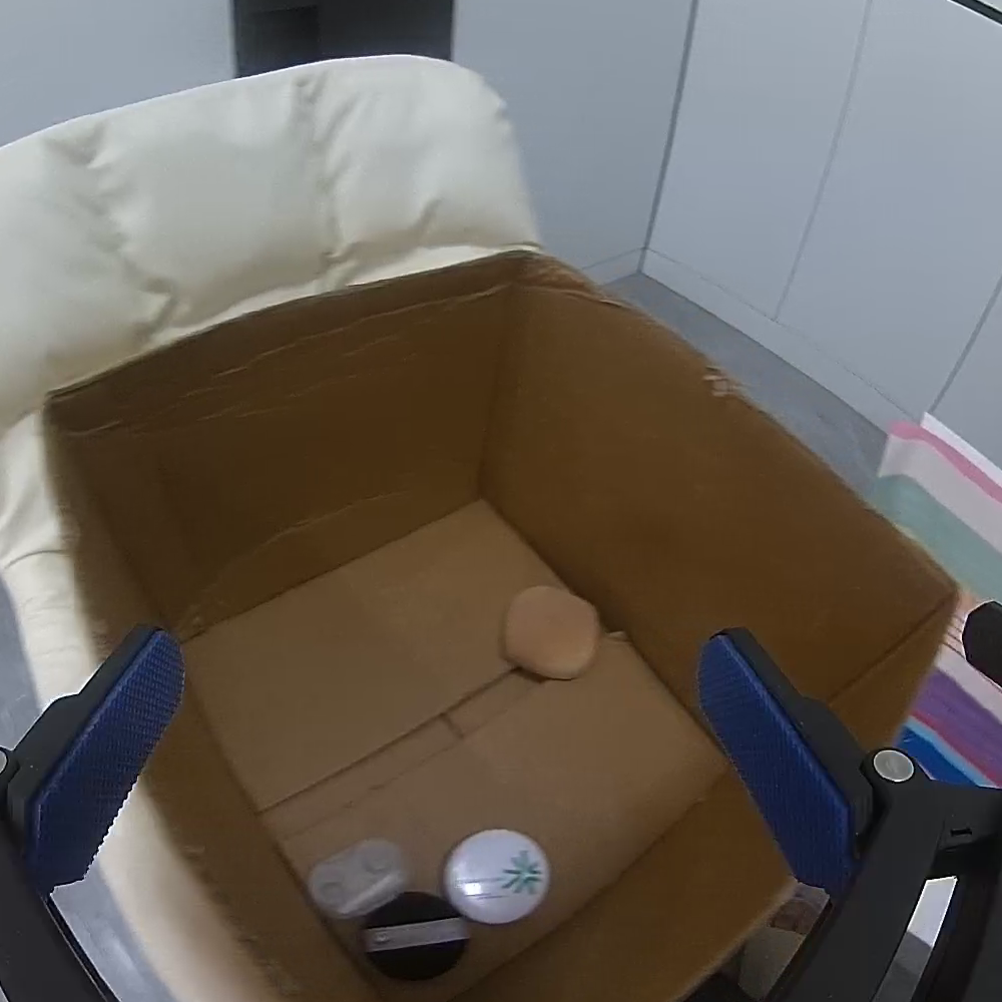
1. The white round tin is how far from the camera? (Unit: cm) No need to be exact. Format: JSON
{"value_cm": 28}
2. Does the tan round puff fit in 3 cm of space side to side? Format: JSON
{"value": false}
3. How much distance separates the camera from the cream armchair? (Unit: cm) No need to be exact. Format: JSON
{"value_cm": 38}
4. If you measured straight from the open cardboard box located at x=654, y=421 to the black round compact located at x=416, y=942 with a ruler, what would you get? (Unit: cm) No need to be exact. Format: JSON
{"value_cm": 31}
